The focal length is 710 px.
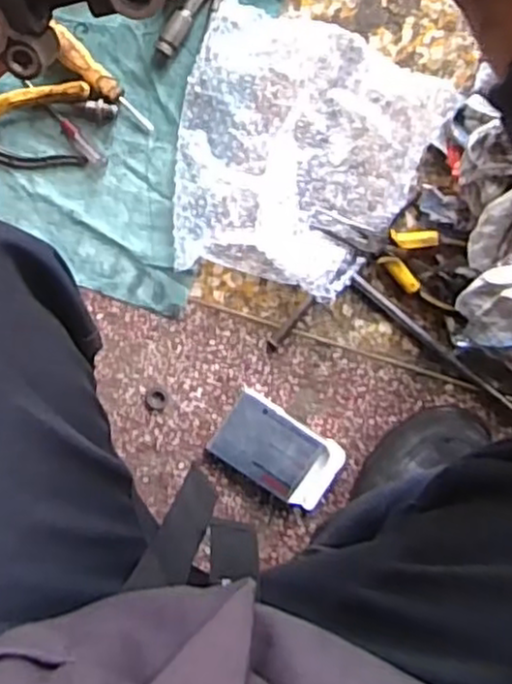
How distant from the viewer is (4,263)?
32.8 cm

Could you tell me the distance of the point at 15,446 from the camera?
343mm

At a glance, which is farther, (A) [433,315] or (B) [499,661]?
(A) [433,315]

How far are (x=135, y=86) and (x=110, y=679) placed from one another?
19.97 inches

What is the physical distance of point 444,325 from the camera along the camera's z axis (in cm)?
66.0

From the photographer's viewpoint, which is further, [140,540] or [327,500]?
[327,500]

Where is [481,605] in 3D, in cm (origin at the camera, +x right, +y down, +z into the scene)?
(9.6, 11.1, 34.5)

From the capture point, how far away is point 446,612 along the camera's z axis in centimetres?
35.8

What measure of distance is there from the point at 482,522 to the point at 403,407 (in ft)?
1.088

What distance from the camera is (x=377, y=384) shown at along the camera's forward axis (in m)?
0.680

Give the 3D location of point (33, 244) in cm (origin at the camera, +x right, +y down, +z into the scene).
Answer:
(-11.2, -4.9, 34.4)

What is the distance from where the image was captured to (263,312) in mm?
668

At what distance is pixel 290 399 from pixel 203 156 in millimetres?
240

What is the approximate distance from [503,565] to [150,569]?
0.197m

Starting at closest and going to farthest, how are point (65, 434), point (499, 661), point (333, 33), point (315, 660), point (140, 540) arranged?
point (315, 660) < point (499, 661) < point (65, 434) < point (140, 540) < point (333, 33)

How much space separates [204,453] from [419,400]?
20.5cm

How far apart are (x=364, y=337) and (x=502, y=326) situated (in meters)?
0.160

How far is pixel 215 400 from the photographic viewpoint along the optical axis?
68.9 cm

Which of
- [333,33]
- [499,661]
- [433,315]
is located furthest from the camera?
[433,315]

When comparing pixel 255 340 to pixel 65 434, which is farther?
pixel 255 340

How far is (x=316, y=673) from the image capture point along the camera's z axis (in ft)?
0.909

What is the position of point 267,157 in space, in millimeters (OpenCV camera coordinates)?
(9, -165, 617)

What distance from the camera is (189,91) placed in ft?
1.994
